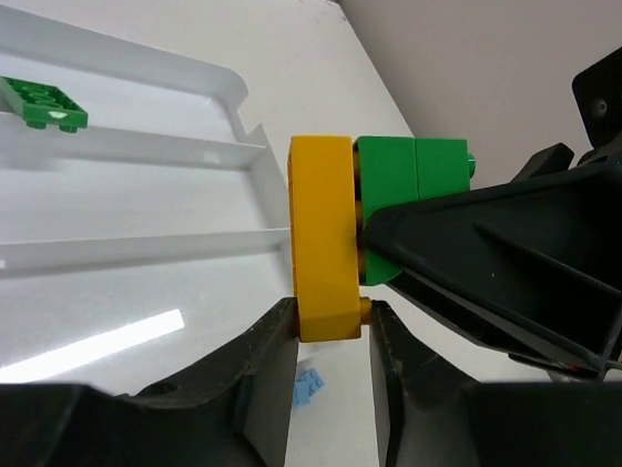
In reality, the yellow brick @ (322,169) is 0.8 inches wide.
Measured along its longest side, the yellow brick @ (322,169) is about 2.5 inches.
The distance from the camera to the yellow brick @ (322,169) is 5.2 inches.
